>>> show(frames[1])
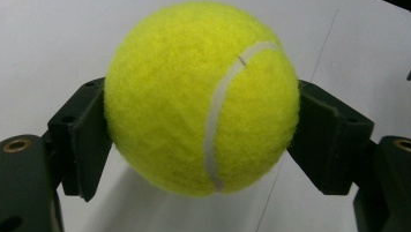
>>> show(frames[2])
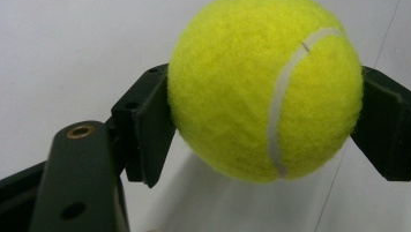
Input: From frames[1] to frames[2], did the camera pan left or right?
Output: left
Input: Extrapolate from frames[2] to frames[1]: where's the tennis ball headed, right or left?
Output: left
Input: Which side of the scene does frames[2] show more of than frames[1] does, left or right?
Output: left
